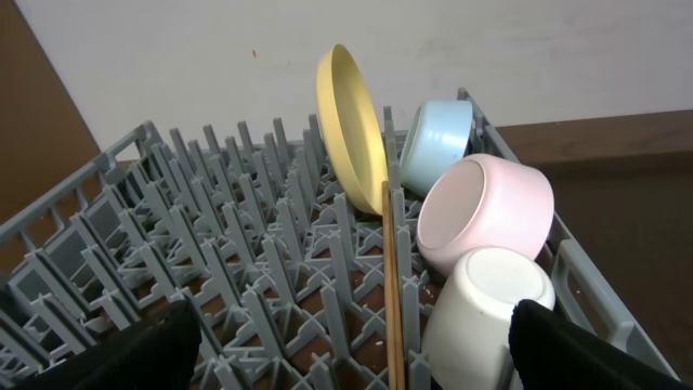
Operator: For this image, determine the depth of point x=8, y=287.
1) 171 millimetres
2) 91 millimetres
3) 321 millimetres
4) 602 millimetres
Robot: 3
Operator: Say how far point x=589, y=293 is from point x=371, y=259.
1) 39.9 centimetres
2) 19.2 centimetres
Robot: 2
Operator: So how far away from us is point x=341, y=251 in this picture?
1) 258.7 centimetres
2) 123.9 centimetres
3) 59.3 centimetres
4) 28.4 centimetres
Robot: 4
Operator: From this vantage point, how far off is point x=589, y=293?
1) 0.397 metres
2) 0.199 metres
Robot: 2
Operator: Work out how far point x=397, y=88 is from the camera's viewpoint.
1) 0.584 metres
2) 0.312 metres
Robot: 1
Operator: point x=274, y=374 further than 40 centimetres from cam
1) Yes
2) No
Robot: 2
